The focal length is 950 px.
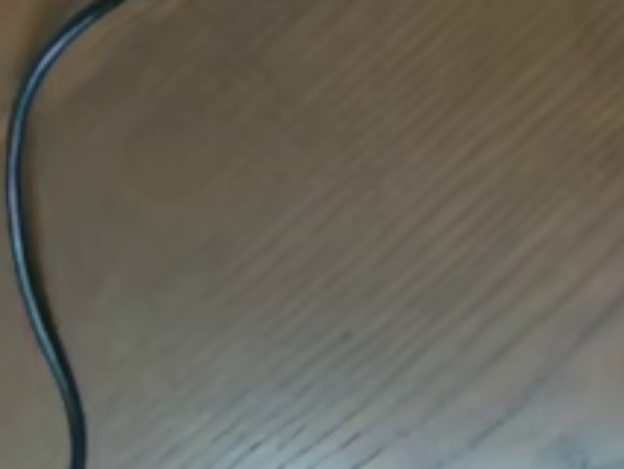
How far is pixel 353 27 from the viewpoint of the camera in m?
0.296

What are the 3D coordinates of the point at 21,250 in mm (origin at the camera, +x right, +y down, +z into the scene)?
(-90, 6, 305)

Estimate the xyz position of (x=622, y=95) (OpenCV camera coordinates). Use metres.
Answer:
(0.097, -0.043, 0.296)

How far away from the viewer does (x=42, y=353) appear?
12.14 inches

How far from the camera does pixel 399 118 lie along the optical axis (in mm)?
298

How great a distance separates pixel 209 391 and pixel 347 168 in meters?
0.084

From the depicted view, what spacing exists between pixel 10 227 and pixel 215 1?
9.4 centimetres

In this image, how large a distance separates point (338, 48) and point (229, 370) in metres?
0.107

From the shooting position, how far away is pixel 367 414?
0.308 m

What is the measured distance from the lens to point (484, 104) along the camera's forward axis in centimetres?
29.7

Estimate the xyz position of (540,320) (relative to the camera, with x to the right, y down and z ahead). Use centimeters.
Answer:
(7.5, 2.8, 30.3)

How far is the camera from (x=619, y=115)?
296mm

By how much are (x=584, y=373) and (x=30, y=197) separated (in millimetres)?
185

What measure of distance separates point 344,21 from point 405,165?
47mm

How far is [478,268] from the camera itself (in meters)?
0.302

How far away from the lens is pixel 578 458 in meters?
0.308

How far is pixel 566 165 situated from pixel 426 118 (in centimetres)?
4.7

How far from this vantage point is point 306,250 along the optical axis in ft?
0.995
